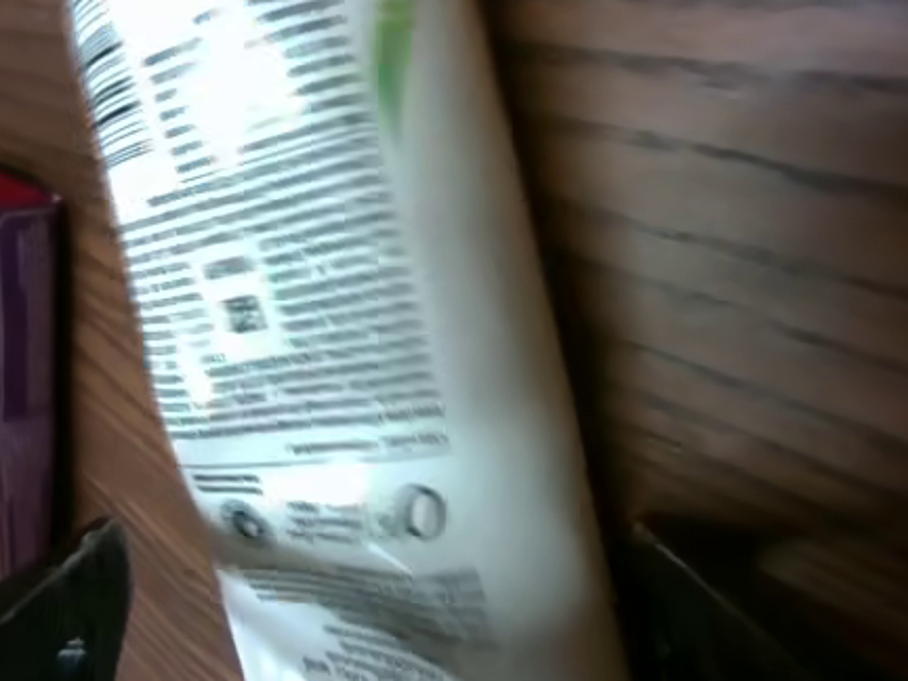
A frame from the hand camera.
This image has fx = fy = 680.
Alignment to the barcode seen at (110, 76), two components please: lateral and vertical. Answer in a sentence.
Shift it 1.3 in left and 2.4 in up.
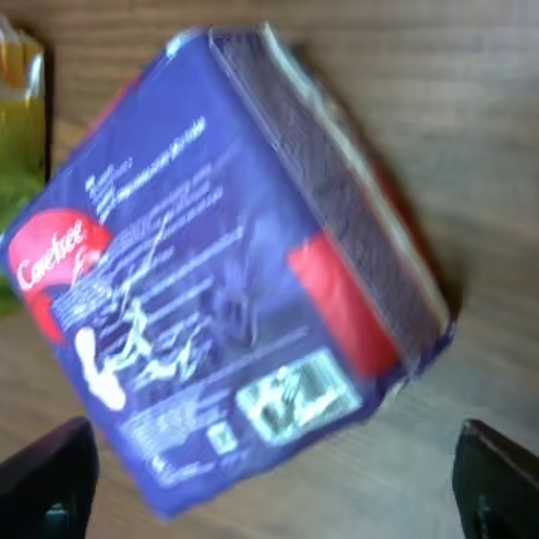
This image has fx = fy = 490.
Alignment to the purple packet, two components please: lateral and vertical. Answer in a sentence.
Shift it 0.6 in left and 0.6 in up.
